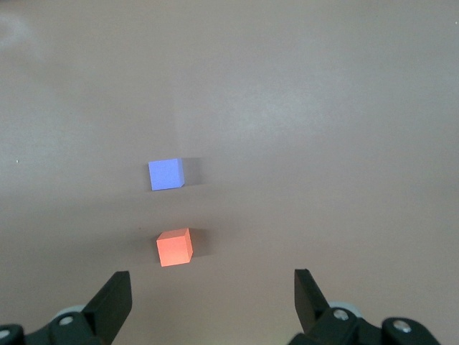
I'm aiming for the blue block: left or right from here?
left
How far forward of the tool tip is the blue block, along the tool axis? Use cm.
about 41.4 cm
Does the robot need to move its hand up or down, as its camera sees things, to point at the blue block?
up
